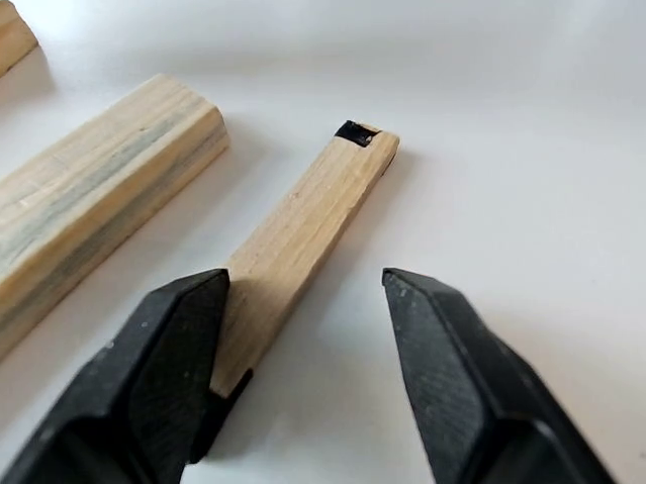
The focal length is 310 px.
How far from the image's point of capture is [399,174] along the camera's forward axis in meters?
0.144

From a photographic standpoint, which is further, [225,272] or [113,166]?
[113,166]

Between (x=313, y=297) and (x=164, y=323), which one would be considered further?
(x=313, y=297)

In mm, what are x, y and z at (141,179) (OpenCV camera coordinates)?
(-71, -24, 119)

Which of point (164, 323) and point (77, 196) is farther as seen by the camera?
point (77, 196)

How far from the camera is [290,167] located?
14.4 cm

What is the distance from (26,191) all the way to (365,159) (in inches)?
5.18

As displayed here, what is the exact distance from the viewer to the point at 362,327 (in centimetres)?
10.5

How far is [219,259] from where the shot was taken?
0.119m

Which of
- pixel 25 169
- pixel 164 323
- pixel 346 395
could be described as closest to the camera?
pixel 164 323

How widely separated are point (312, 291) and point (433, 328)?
5.4 centimetres

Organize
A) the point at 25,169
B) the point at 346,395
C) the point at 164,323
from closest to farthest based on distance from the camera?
the point at 164,323 < the point at 346,395 < the point at 25,169

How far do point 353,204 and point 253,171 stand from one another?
5.1cm

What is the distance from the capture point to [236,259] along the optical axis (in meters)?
0.109

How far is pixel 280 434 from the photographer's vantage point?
3.36 inches

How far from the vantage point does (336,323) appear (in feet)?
0.345

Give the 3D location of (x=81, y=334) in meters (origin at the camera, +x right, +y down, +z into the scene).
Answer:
(-0.083, 0.032, 0.101)

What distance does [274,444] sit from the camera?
3.31 inches

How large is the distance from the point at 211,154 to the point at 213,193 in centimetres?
2.1

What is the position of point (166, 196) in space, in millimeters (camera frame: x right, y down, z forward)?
(-67, -19, 130)

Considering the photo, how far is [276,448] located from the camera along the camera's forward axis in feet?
0.274

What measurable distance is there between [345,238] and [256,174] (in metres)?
0.052

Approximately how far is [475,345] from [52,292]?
0.430 ft
